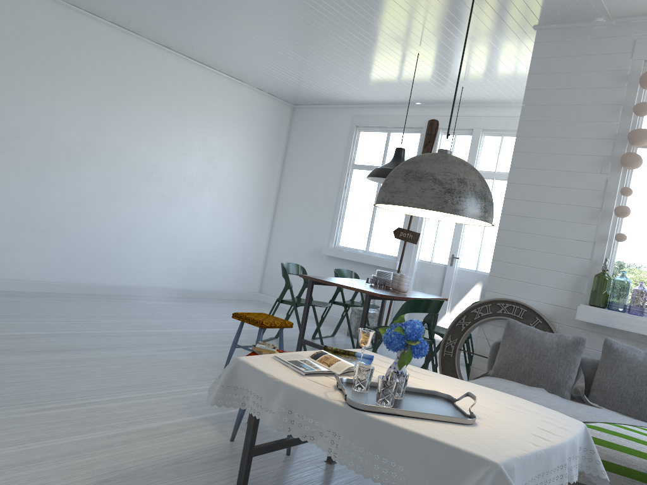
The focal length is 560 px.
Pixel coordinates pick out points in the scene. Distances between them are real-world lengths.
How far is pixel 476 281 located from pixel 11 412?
6.08 m

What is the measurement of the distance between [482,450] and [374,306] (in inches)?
216

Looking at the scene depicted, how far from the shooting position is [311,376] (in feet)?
8.91

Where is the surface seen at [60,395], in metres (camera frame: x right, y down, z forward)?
(-1.78, 0.97, 3.80)

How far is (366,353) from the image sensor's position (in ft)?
11.5

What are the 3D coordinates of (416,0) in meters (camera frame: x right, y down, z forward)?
(0.86, -2.32, 5.15)

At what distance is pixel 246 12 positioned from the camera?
620 centimetres

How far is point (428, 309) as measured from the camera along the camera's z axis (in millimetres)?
5288

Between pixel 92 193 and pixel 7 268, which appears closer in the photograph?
pixel 7 268

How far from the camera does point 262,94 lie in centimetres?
972

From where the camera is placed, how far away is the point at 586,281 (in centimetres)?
477

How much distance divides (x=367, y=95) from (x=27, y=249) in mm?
5308

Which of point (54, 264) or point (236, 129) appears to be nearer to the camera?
point (54, 264)

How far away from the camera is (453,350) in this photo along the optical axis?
531 centimetres

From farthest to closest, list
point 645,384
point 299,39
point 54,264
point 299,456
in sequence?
point 54,264, point 299,39, point 645,384, point 299,456

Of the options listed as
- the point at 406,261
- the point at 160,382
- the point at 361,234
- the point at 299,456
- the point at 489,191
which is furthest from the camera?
the point at 361,234

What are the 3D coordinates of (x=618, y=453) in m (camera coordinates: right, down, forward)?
(1.72, 1.18, 3.28)

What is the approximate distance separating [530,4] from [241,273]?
662cm

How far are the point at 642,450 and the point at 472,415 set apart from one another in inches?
60.2

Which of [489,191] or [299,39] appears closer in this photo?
[489,191]

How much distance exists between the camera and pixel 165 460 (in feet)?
10.2

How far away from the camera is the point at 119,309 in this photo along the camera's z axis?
280 inches

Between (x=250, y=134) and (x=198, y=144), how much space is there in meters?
1.13
